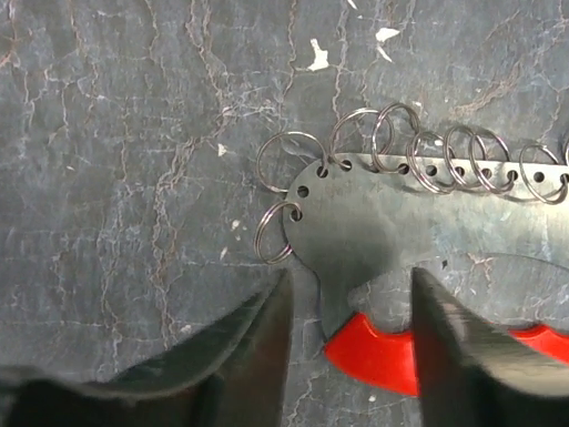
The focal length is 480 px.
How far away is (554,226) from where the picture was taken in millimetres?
164

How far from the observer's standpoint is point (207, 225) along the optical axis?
0.17 m

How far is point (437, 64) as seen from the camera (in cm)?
16.4

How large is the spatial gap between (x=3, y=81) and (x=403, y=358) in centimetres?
16.5

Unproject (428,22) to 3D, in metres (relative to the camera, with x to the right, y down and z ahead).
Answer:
(0.051, -0.067, 0.163)

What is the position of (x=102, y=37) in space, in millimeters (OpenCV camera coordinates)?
(-59, -59, 170)

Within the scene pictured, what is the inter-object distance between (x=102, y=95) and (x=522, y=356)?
152 millimetres

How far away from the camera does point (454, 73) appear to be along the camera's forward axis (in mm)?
164

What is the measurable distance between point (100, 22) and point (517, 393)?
16.9 cm

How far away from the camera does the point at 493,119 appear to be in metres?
0.16

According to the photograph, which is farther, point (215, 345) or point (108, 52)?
point (108, 52)

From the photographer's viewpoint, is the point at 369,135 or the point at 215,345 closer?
the point at 215,345

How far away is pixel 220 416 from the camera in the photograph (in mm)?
66

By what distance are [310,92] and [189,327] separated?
3.65 inches

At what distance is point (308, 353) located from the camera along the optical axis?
6.83 inches

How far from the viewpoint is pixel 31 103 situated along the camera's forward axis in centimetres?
17.3

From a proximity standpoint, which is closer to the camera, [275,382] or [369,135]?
[275,382]

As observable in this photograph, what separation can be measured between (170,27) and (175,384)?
132 millimetres

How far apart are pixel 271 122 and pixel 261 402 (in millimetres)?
102

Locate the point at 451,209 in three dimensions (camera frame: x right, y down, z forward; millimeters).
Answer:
(60, -2, 166)

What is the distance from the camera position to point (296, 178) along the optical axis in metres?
0.17
